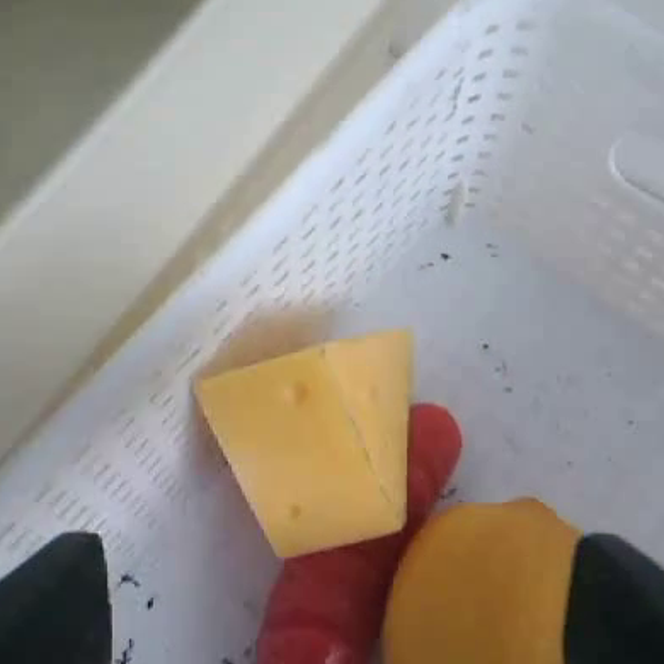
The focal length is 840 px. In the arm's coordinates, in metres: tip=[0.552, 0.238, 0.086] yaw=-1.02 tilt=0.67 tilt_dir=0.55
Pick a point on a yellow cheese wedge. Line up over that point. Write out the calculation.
Yellow cheese wedge: pixel (307, 423)
Spot straight below the gripper: (331, 610)
Gap right in the picture ≈ -0.006 m
Gap up in the picture ≈ 0.039 m
Picture right, in the arm's axes = (cos(yaw), sin(yaw)) = (cos(-1.02), sin(-1.02)) = (0.523, -0.852)
Picture up, in the arm's axes = (-sin(yaw), cos(yaw)) = (0.852, 0.523)
Move = gap right × picture right + gap up × picture up = -0.006 × (0.523, -0.852) + 0.039 × (0.852, 0.523) = (0.030, 0.026) m
Goal = tip + move = (0.552, 0.238) + (0.030, 0.026) = (0.582, 0.264) m
Length of the move = √(0.030² + 0.026²) = 0.040 m
Lined up before the move (within 0.02 m)? 0.040 ≥ 0.02, so no
